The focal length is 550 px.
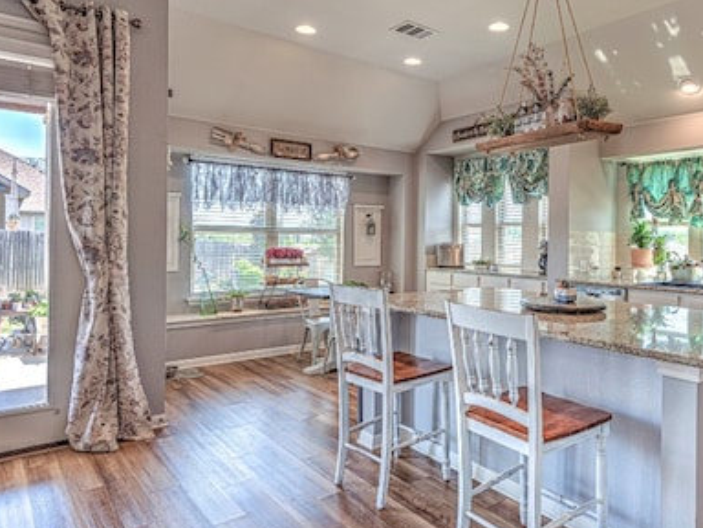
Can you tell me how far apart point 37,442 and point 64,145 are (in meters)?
1.75

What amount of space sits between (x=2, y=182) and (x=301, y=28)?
95.4 inches

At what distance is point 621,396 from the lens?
222 centimetres

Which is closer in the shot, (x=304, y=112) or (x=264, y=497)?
(x=264, y=497)

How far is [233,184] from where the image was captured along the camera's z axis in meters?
6.18

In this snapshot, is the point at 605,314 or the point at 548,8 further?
the point at 548,8

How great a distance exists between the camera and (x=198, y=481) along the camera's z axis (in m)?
3.10

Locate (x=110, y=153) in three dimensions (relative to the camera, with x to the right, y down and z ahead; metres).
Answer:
(-1.45, -0.69, 3.60)

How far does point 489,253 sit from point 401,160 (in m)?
1.63

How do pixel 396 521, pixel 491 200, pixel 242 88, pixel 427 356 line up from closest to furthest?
pixel 396 521 < pixel 427 356 < pixel 242 88 < pixel 491 200

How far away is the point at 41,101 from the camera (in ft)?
11.6

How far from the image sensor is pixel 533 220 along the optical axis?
6181mm

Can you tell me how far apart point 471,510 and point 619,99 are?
4.08 meters

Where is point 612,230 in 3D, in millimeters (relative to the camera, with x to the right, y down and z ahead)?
(2719, -352, 5371)

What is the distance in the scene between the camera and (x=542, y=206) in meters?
6.06

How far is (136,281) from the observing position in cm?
380

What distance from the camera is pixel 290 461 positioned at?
3336 mm

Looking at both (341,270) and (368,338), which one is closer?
(368,338)

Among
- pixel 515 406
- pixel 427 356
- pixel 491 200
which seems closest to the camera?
pixel 515 406

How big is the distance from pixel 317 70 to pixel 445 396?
143 inches

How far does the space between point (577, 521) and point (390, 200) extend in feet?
17.4

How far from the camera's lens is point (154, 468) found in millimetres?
3294

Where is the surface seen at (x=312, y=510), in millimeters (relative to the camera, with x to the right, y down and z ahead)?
(-168, 1168, 2724)
